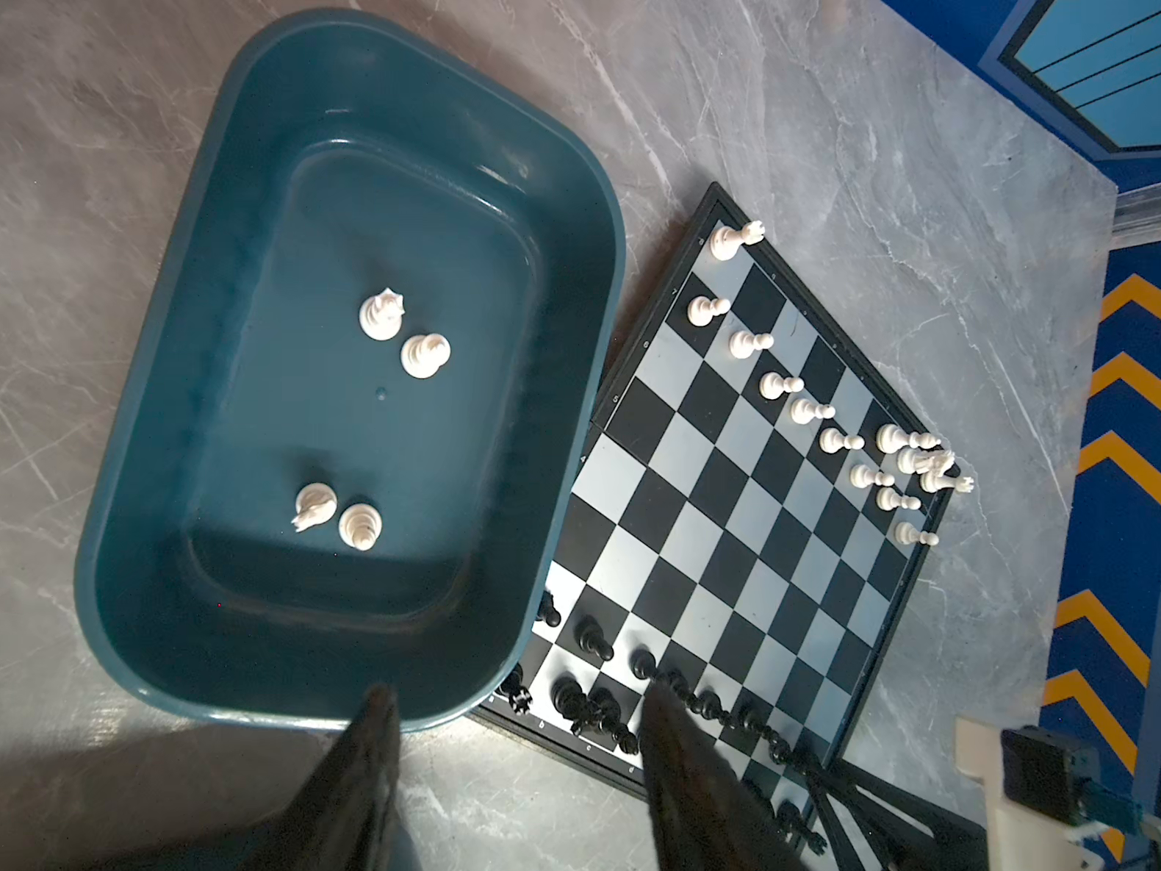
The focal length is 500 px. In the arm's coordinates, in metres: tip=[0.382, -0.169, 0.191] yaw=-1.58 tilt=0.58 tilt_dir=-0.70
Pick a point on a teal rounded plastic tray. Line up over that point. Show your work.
Teal rounded plastic tray: at (162, 427)
Where the gripper would land: (387, 529)
Offset right in the image ≈ -0.085 m
Offset up in the image ≈ 0.050 m
Image right, in the arm's axes = (cos(yaw), sin(yaw)) = (cos(-1.58), sin(-1.58)) = (-0.009, -1.000)
Image up, in the arm's axes = (-sin(yaw), cos(yaw)) = (1.000, -0.009)
Move = offset right × image right + offset up × image up = -0.085 × (-0.009, -1.000) + 0.050 × (1.000, -0.009) = (0.051, 0.085) m
Goal = tip + move = (0.382, -0.169) + (0.051, 0.085) = (0.433, -0.084) m
Distance to move = √(0.051² + 0.085²) = 0.099 m
Lined up to begin with (within 0.02 m)? 0.099 ≥ 0.02, so no
